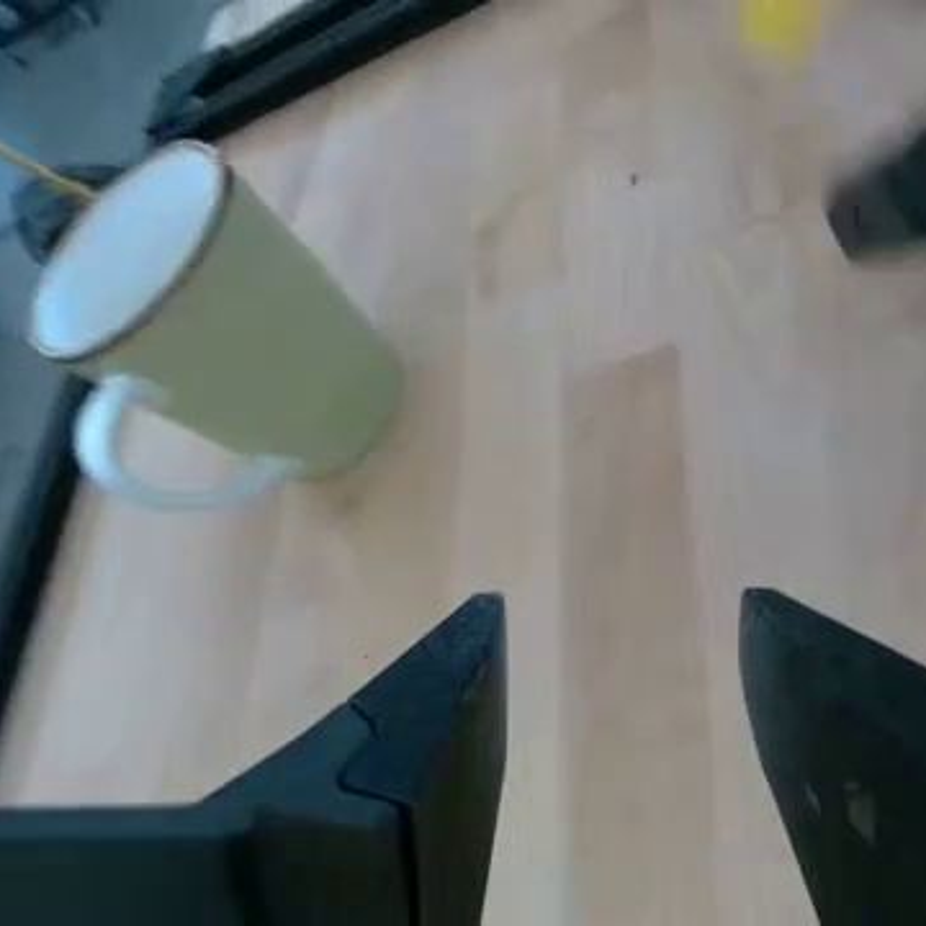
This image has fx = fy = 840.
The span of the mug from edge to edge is 11.1 cm.
